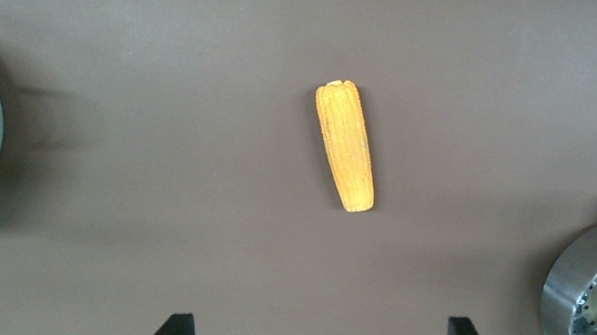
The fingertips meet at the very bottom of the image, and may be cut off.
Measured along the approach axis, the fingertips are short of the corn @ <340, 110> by 326 mm.
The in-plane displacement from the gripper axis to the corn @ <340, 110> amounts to 1 mm to the left and 89 mm up.
